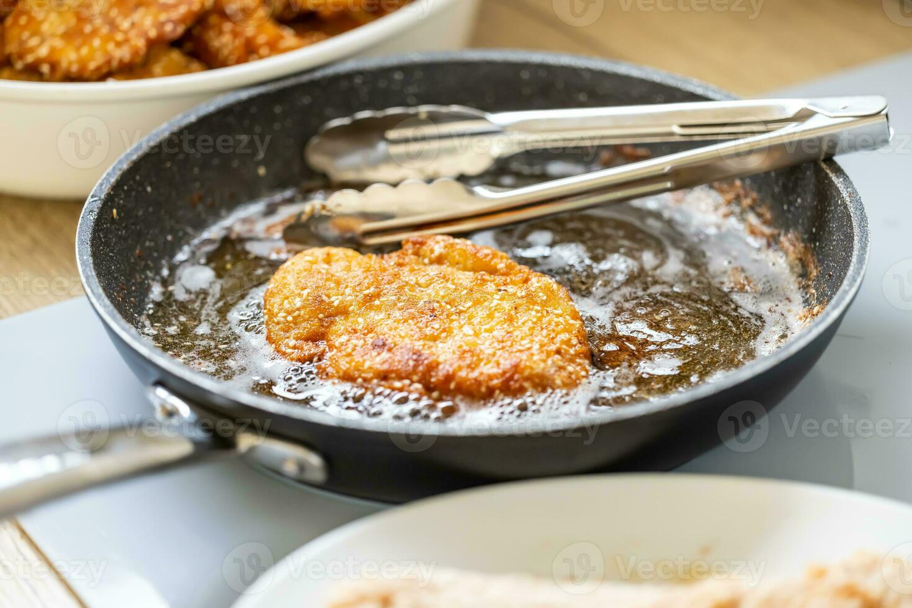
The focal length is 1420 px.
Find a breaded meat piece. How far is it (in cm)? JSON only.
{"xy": [429, 321], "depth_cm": 49.2}
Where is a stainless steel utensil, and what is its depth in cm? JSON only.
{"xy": [613, 182], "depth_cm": 53.9}
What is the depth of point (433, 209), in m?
0.562
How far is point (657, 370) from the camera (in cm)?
49.2
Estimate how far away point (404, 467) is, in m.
0.433
